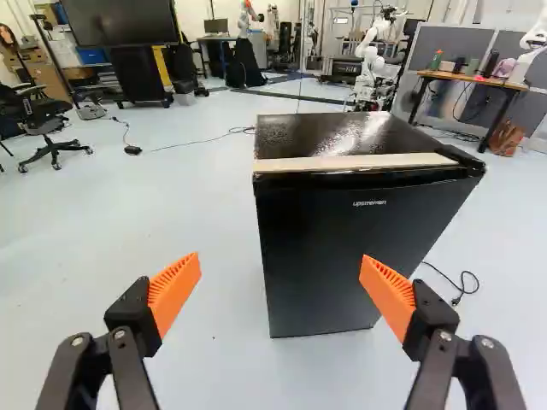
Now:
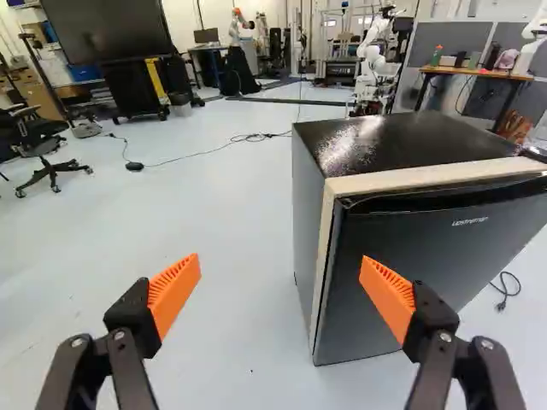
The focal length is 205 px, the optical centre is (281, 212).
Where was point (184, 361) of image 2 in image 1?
hidden
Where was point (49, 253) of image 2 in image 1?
[45, 224]
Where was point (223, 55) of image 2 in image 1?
[231, 46]
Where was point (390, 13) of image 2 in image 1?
[392, 15]
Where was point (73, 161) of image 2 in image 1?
[75, 141]
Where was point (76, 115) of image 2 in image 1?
[82, 97]
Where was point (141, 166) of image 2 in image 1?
[139, 150]
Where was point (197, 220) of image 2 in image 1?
[184, 204]
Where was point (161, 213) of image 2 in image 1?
[153, 196]
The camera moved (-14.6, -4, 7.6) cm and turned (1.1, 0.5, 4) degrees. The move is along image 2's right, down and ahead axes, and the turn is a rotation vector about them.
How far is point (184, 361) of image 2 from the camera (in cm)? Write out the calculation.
Match in image 1: hidden, so can't triangulate
Depth: about 83.5 cm
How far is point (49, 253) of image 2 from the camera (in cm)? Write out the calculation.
Match in image 1: (45, 224)
Lens distortion: too large to triangulate
Depth: about 134.9 cm
